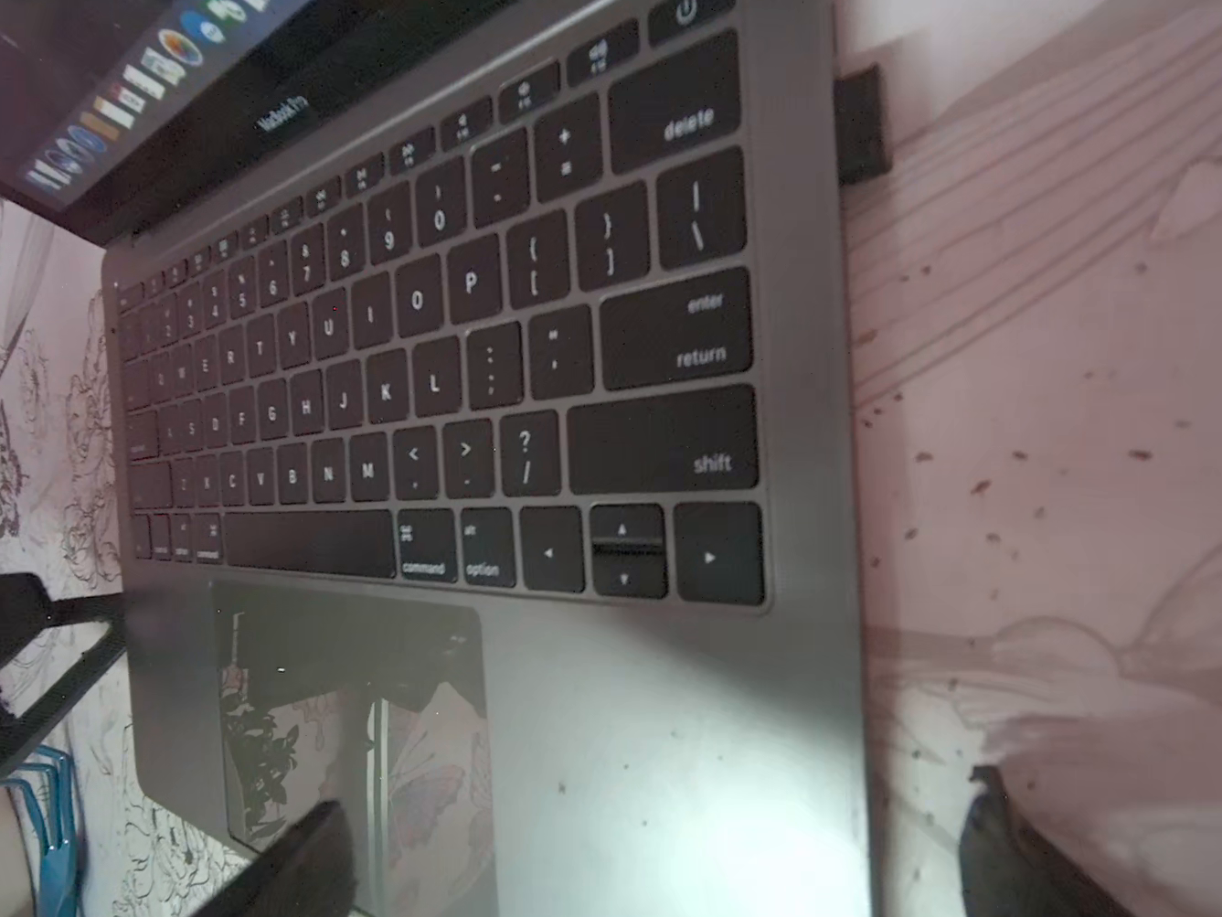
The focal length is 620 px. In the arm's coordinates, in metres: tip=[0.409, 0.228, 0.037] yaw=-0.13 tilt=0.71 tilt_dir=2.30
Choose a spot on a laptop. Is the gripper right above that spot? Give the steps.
Laptop: pixel (647, 757)
Where the gripper would land: (721, 780)
Gap right in the image ≈ -0.016 m
Gap up in the image ≈ 0.001 m
Image right, in the arm's axes = (cos(yaw), sin(yaw)) = (cos(-0.13), sin(-0.13)) = (0.992, -0.130)
Image up, in the arm's axes = (-sin(yaw), cos(yaw)) = (0.130, 0.992)
Move = gap right × image right + gap up × image up = -0.016 × (0.992, -0.130) + 0.001 × (0.130, 0.992) = (-0.016, 0.003) m
Goal = tip + move = (0.409, 0.228) + (-0.016, 0.003) = (0.393, 0.231) m
Length of the move = √((-0.016)² + 0.003²) = 0.016 m
Lined up (within 0.02 m)? 0.016 < 0.02, so yes
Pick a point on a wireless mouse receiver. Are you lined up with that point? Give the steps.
Wireless mouse receiver: pixel (859, 125)
Where the gripper would land: (721, 780)
Gap right in the image ≈ 0.024 m
Gap up in the image ≈ 0.105 m
Image right, in the arm's axes = (cos(yaw), sin(yaw)) = (cos(-0.13), sin(-0.13)) = (0.992, -0.130)
Image up, in the arm's axes = (-sin(yaw), cos(yaw)) = (0.130, 0.992)
Move = gap right × image right + gap up × image up = 0.024 × (0.992, -0.130) + 0.105 × (0.130, 0.992) = (0.037, 0.101) m
Goal = tip + move = (0.409, 0.228) + (0.037, 0.101) = (0.446, 0.329) m
Length of the move = √(0.037² + 0.101²) = 0.108 m
Lined up (within 0.02 m)? 0.108 ≥ 0.02, so no
